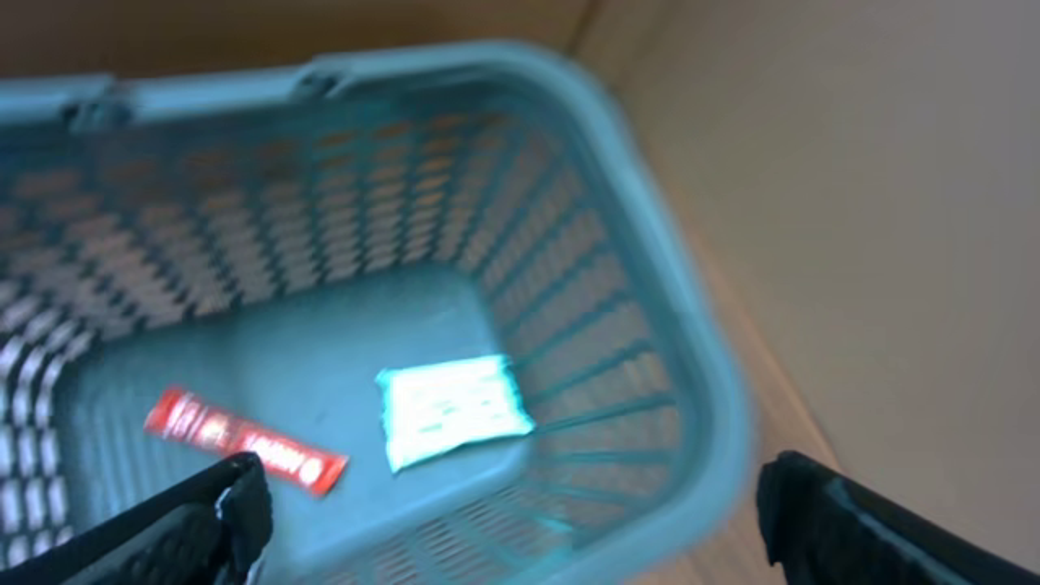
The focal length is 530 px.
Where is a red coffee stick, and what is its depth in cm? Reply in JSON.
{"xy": [186, 421], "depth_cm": 41.9}
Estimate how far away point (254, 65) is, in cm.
45.5
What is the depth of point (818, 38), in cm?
48.7
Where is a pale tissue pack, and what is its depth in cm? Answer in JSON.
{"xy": [452, 407], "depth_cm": 47.8}
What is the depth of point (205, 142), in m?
0.29
